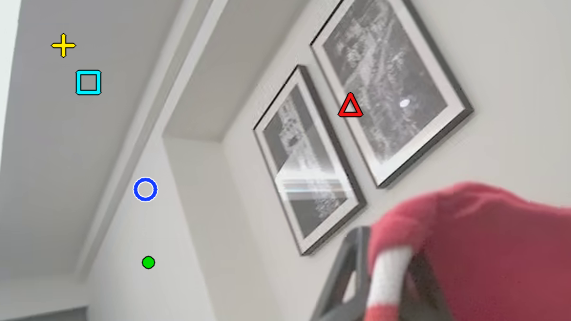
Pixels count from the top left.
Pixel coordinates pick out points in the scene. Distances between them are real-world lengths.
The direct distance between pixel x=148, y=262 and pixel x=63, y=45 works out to 1.04 metres.
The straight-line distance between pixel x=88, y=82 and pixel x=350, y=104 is 1.24 metres.
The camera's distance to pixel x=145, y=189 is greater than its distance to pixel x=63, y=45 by 0.39 metres.
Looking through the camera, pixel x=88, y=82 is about 2.21 metres away.
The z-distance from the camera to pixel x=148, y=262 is 2.42 metres.
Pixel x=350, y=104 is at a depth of 1.55 metres.
